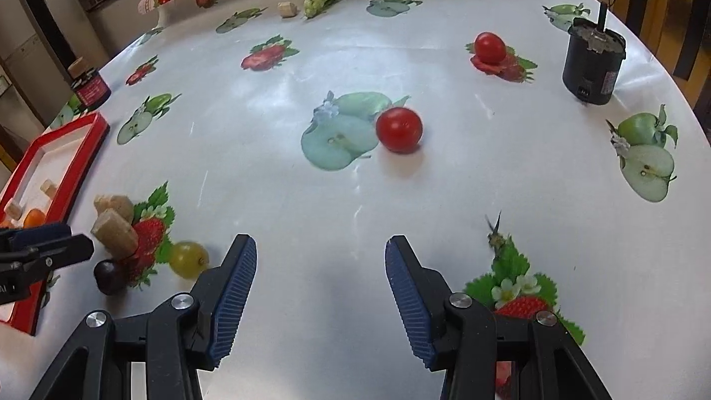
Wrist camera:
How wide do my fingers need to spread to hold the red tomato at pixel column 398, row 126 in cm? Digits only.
3.2

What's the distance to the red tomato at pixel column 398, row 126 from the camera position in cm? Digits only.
20.0

